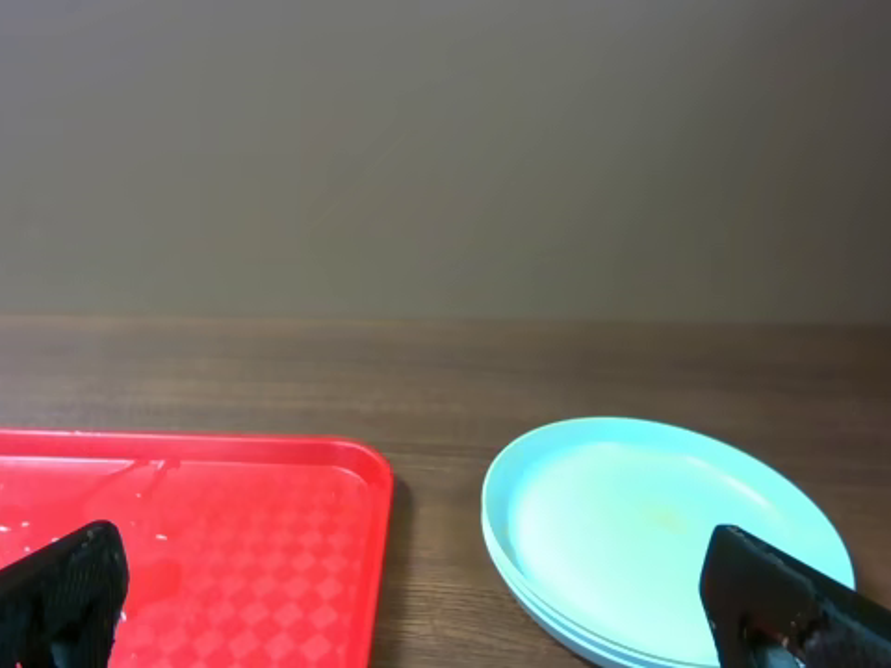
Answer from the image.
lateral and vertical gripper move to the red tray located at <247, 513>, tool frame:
0.104 metres left, 0.184 metres down.
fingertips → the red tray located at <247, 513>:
0.304 metres.
